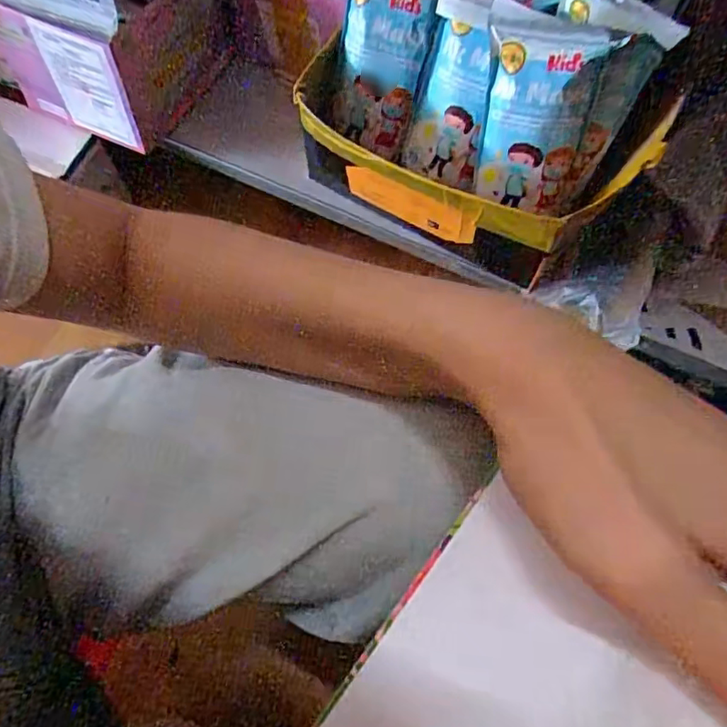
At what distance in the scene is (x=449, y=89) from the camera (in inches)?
20.14

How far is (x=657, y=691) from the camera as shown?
142 millimetres

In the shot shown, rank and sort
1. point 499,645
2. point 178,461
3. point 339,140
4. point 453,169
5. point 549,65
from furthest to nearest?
1. point 453,169
2. point 339,140
3. point 549,65
4. point 178,461
5. point 499,645

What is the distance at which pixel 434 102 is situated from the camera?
1.734 feet

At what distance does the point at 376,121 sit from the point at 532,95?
0.167 m

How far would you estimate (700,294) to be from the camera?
0.592 m

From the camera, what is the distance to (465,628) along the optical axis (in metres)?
0.171

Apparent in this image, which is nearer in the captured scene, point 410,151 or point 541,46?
point 541,46

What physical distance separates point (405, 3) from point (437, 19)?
0.108 feet

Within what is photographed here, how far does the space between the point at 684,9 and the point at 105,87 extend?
1.706 ft

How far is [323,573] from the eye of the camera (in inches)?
9.63

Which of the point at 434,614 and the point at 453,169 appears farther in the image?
the point at 453,169

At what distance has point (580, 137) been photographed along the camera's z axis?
0.483 meters

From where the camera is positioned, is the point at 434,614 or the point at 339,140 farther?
the point at 339,140

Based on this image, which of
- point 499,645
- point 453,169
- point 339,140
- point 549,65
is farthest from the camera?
point 453,169

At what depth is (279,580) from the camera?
25.6 centimetres

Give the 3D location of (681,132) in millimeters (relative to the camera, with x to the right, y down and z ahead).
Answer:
(269, -197, 489)

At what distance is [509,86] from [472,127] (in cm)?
5.5

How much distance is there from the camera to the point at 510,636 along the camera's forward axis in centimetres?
16.4

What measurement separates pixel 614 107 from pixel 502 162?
96 mm

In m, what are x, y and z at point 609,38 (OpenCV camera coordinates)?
(0.184, -0.244, 0.423)

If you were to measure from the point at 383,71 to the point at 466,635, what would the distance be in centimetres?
50.5

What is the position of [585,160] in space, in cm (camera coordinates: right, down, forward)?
(19.3, -17.9, 50.1)
